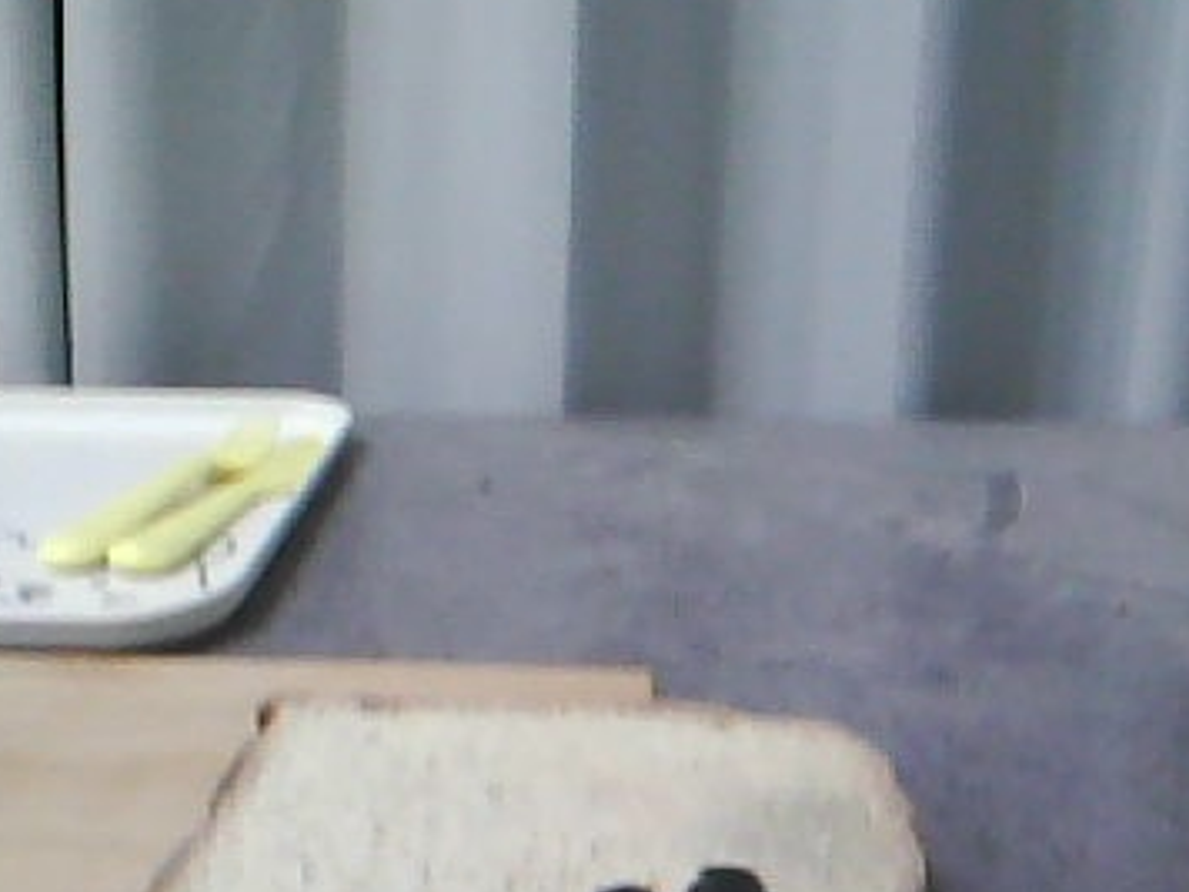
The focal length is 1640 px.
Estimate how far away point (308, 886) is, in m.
0.290
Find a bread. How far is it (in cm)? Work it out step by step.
Position in the image: (385, 883)
Endpoints: (150, 887), (922, 880)
Apparent size = sqrt((922 - 150)**2 + (887 - 880)**2) = 772 px
Real size ~ 13.6 cm
Depth = focal length * real size / apparent size = 1640 * 13.6 / 772 = 28.9 cm
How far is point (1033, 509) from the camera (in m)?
0.623
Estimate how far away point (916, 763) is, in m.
0.413
